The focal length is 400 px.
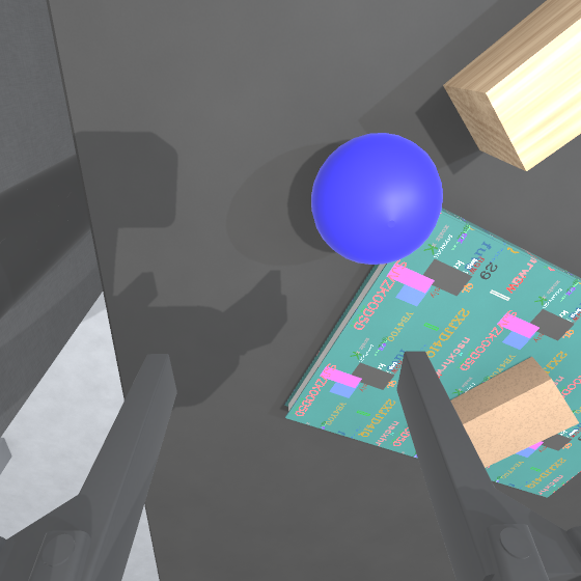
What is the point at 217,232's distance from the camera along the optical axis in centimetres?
21.5

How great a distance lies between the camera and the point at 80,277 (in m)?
0.88

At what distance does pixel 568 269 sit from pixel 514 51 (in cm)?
13.6

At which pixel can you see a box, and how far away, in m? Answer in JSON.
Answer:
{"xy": [513, 412], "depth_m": 0.246}

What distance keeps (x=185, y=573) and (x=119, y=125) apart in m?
0.40

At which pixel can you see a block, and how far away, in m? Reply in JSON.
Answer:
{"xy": [525, 87], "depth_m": 0.148}

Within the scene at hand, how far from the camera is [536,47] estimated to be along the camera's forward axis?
145mm

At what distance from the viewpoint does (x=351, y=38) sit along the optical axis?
0.569 feet

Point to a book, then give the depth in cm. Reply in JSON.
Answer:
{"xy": [466, 337], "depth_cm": 24.3}

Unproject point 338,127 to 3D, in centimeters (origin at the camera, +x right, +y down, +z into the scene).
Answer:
(2.3, -7.7, 19.1)

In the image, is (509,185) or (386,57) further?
(509,185)

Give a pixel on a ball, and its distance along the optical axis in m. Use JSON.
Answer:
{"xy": [377, 198], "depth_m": 0.153}

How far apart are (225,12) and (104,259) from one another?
0.439 feet

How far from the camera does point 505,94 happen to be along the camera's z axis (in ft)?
0.49

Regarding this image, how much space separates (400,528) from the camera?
14.43 inches

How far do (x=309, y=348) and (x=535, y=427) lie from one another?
0.494 feet

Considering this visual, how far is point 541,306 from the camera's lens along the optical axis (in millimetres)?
234

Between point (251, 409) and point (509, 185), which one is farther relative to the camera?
point (251, 409)

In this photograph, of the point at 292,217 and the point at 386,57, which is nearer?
the point at 386,57

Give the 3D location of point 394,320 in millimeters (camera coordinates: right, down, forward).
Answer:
(60, 17, 234)

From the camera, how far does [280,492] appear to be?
331mm
